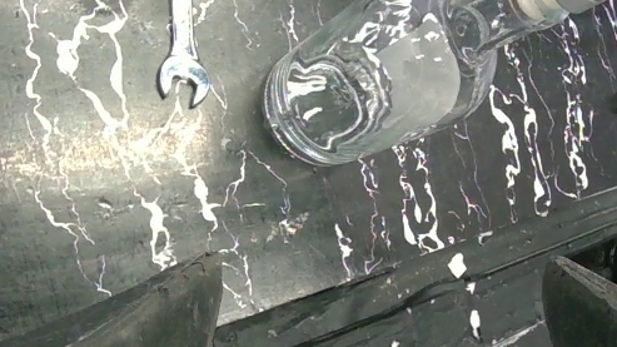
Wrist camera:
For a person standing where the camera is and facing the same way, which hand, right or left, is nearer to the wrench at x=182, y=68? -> Left.
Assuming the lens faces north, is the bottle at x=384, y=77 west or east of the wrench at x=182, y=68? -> East.
